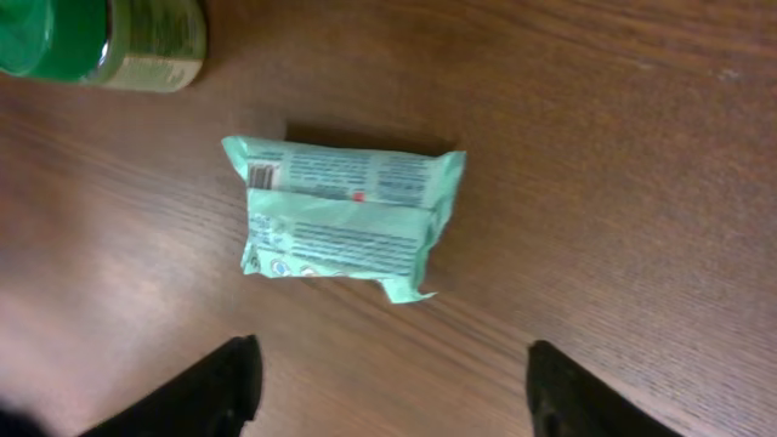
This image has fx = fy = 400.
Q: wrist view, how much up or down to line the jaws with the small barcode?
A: 1.1 cm up.
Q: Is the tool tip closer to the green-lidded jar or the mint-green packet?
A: The mint-green packet.
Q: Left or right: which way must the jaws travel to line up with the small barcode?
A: Left.
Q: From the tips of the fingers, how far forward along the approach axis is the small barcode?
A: 10.7 cm.
